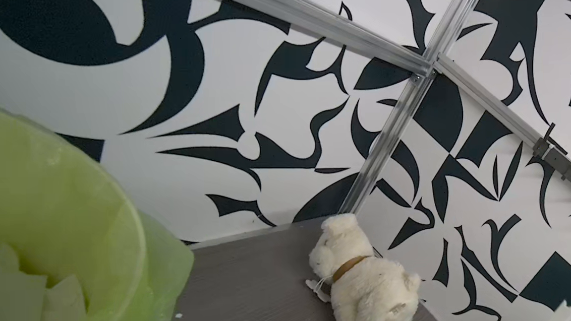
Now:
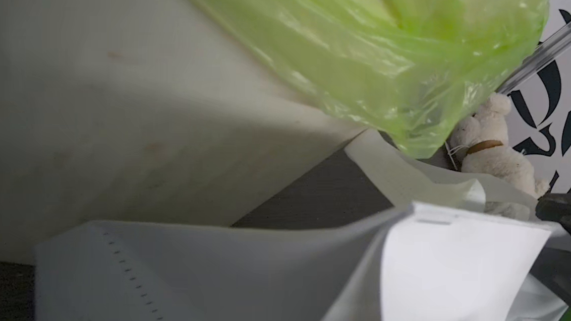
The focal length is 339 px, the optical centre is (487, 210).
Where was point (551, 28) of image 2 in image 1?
[377, 120]
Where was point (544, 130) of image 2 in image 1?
[418, 206]
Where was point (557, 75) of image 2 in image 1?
[408, 152]
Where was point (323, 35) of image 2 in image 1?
out of view
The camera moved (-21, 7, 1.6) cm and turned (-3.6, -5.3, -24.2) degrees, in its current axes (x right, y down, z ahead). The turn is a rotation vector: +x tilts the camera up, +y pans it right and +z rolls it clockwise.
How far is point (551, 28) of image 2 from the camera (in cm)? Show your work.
Match in image 1: (377, 120)
Lens distortion: small, but non-square pixels can throw off triangulation
Depth ≈ 78.7 cm
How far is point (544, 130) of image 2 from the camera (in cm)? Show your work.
Match in image 1: (418, 206)
Lens distortion: small
Corrected for the turn = (418, 206) rotated by (3.6, 5.3, 24.2) degrees = (461, 164)
Shift in x = 461 - 544 = -83 px
Pixels from centre = 461 - 487 = -26 px
Depth = (focal length * move right - pixels from centre * move ahead) / shift = (339 * (-21) - (-26) * 1.6) / (-83) = (-7119 - (-41.6)) / (-83) = -7077.4 / (-83) = 85.3 cm
